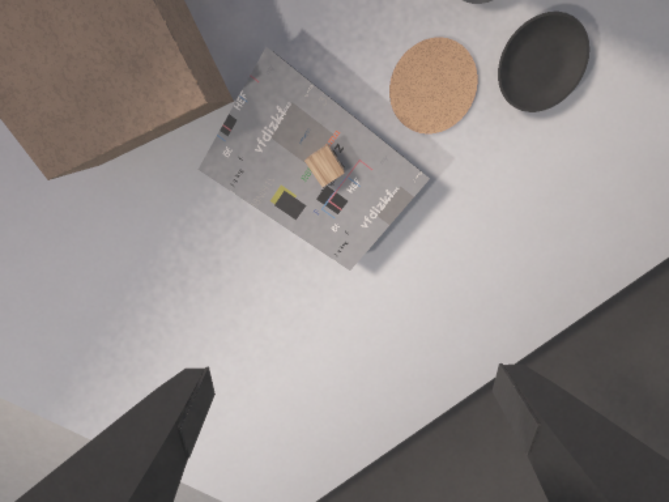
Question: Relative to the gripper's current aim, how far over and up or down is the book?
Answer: Shift it 67 millimetres to the left and 7 millimetres up.

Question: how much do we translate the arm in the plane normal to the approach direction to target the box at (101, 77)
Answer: Correction is 215 millimetres to the left and 107 millimetres up.

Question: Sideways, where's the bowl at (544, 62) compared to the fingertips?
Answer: From here, 217 millimetres to the right.

